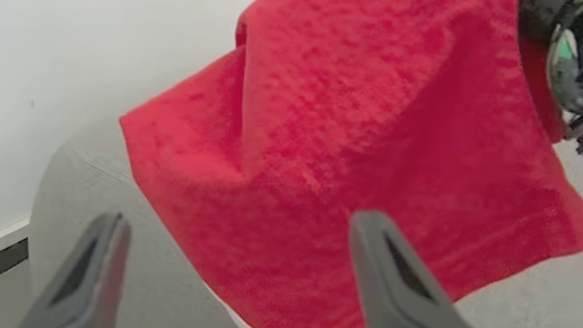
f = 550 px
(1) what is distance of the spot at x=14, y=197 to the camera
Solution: 0.778 m
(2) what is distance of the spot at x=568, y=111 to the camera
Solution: 0.209 m
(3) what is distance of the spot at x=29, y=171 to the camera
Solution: 0.782 m
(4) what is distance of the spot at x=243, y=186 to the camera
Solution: 0.203 m
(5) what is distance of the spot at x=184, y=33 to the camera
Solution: 0.998 m
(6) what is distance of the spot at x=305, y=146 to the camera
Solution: 0.201 m
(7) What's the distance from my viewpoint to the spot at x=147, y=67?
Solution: 0.939 m
